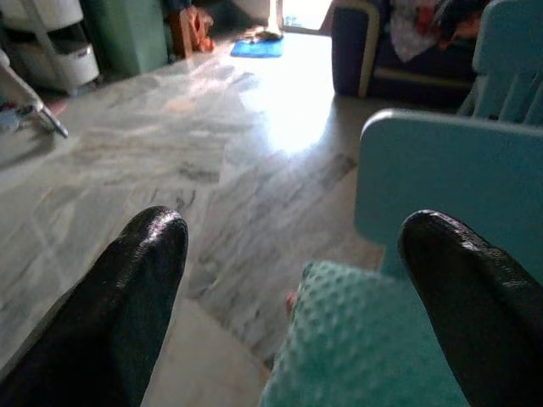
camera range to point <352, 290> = 473mm
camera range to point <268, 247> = 1157mm
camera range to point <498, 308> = 65mm
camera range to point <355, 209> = 506mm
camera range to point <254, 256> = 1125mm
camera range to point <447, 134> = 416mm
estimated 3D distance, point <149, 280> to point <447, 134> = 426mm
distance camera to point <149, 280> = 75mm
